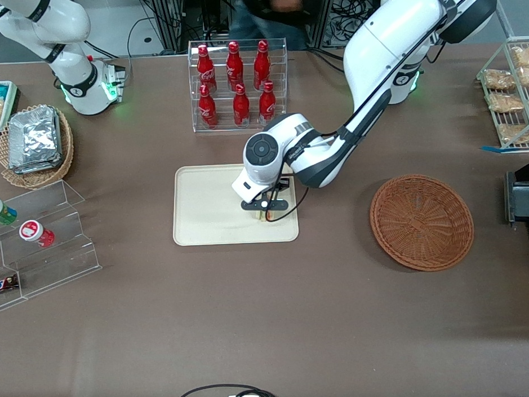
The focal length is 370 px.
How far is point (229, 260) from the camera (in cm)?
108.4
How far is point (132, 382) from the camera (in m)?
0.966
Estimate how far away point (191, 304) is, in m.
1.039
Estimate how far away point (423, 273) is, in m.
1.037
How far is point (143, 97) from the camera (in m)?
1.325
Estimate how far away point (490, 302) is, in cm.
100.7
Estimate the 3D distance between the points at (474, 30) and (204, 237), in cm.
80.1
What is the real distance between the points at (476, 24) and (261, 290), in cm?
77.0
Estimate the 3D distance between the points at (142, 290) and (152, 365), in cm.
20.2
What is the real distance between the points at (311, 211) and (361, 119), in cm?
45.8
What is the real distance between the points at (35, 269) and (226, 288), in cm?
56.9
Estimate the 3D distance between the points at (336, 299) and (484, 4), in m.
0.737
